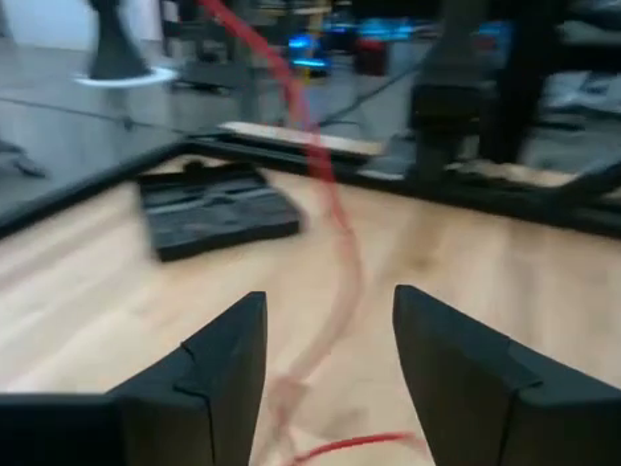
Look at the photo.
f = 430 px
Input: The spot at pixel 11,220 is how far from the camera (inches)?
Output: 17.1 inches
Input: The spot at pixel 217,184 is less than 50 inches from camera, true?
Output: Yes
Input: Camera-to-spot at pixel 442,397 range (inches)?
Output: 3.1 inches
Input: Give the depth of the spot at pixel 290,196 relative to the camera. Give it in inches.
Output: 21.1 inches
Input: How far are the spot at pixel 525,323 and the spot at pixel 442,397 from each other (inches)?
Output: 12.0 inches
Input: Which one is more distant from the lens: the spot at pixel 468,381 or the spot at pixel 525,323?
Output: The spot at pixel 525,323
